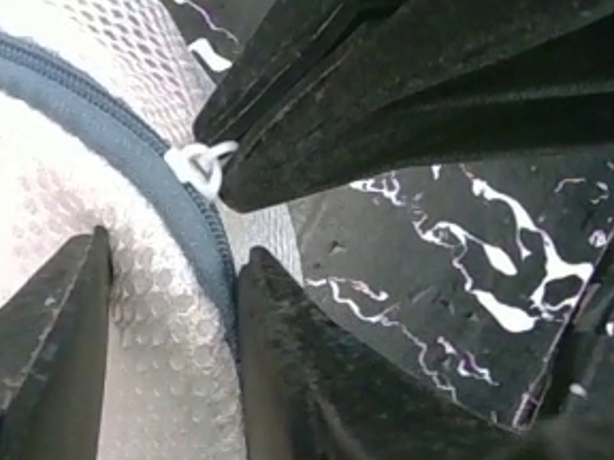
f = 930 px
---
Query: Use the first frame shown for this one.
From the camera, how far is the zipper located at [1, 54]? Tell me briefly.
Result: Estimated at 145 millimetres.
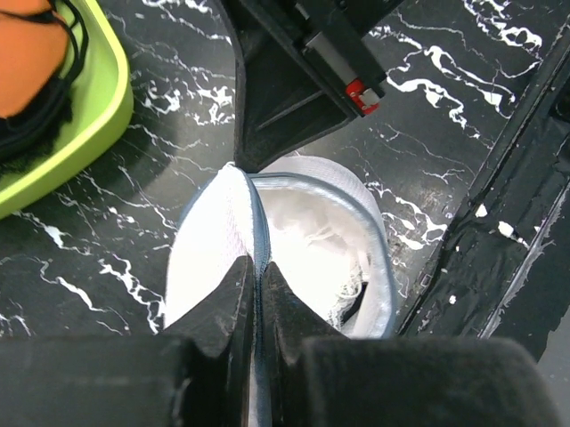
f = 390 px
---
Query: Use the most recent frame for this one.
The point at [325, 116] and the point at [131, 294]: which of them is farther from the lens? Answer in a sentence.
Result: The point at [131, 294] is deeper.
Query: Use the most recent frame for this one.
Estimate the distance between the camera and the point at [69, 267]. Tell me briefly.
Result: 389 millimetres or so.
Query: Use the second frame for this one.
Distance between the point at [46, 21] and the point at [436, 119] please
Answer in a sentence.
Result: They're about 433 millimetres apart.
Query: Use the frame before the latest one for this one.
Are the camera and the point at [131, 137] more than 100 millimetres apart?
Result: yes
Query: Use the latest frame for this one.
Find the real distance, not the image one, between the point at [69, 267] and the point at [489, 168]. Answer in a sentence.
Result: I get 447 millimetres.
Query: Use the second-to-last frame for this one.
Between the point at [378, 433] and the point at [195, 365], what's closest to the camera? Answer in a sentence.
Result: The point at [378, 433] is closest.
